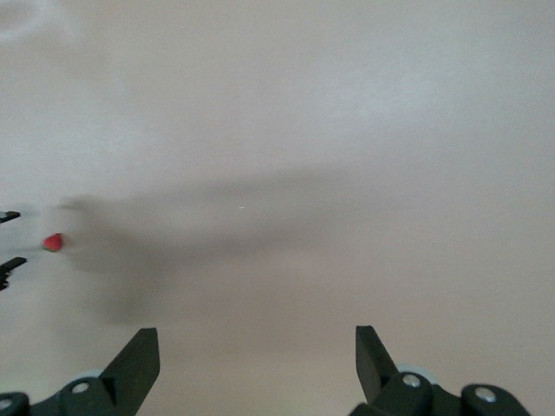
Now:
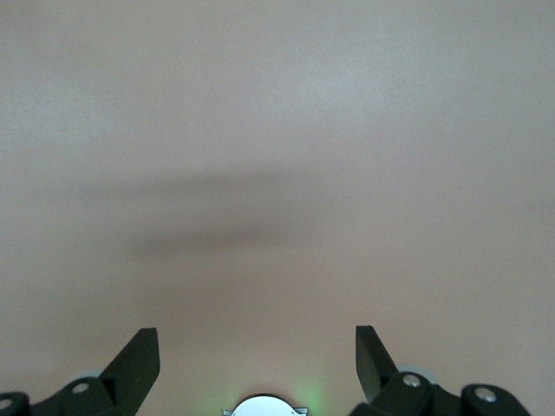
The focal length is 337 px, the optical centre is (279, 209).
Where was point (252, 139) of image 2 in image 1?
[311, 168]
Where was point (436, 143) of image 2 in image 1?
[518, 163]
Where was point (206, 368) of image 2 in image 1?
[268, 403]
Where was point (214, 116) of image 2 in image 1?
[272, 147]
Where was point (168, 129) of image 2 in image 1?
[226, 162]
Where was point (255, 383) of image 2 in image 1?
out of view
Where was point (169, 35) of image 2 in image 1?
[225, 70]
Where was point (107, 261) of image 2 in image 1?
[169, 293]
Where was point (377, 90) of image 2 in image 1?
[446, 109]
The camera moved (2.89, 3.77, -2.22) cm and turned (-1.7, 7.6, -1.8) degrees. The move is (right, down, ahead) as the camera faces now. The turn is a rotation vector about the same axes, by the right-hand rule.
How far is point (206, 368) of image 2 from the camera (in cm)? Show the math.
Same point in image 1: (268, 403)
Lens distortion: small
Corrected for the turn = (268, 403) rotated by (1.7, -7.6, 1.8) degrees = (217, 391)
Parallax in y = 391 − 368 = 23 px
Pixels from centre = 391 − 209 = 182 px
Depth = (focal length × move down − pixels from centre × move ahead) ÷ parallax = (337 × 3.77 − 182 × (-2.22)) ÷ 23 = (1270.49 − (-404.04)) ÷ 23 = 1674.53 ÷ 23 = 72.8 cm
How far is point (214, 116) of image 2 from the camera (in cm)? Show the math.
Same point in image 1: (272, 147)
Lens distortion: small
Corrected for the turn = (272, 147) rotated by (1.7, -7.6, 1.8) degrees = (229, 135)
Parallax in y = 135 − 116 = 19 px
Pixels from centre = 135 − 209 = -74 px
Depth = (focal length × move down − pixels from centre × move ahead) ÷ parallax = (337 × 3.77 − (-74) × (-2.22)) ÷ 19 = (1270.49 − 164.28) ÷ 19 = 1106.21 ÷ 19 = 58.2 cm
